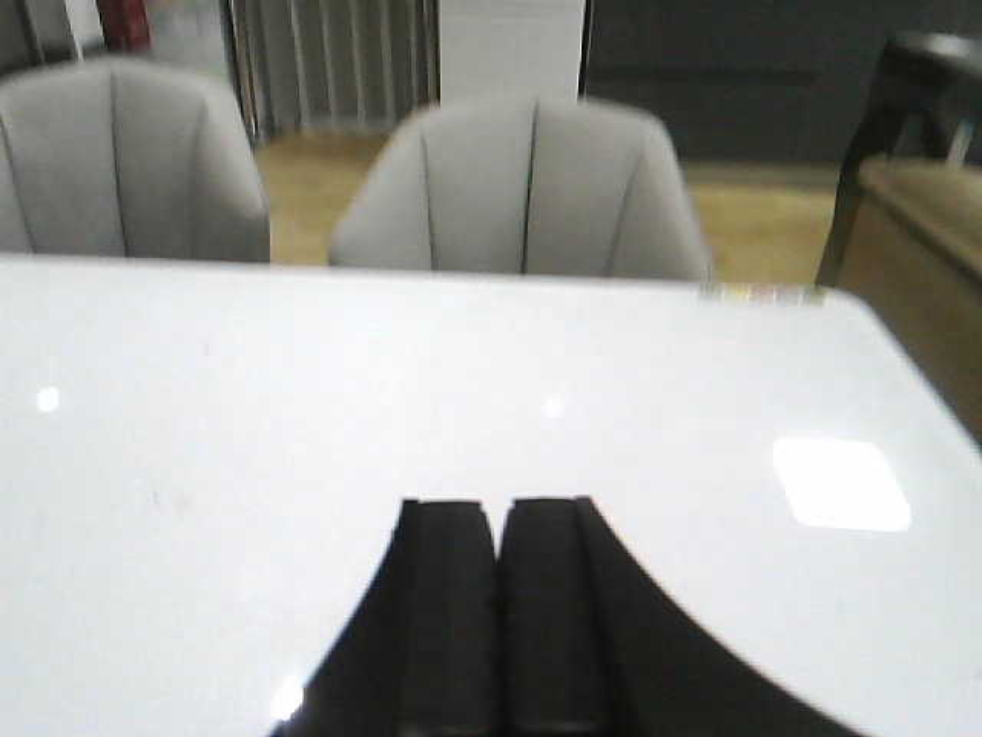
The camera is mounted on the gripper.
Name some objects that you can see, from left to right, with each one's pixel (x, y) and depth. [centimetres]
gray upholstered chair: [115, 157], 113.9 cm
gray upholstered chair: [511, 186], 100.5 cm

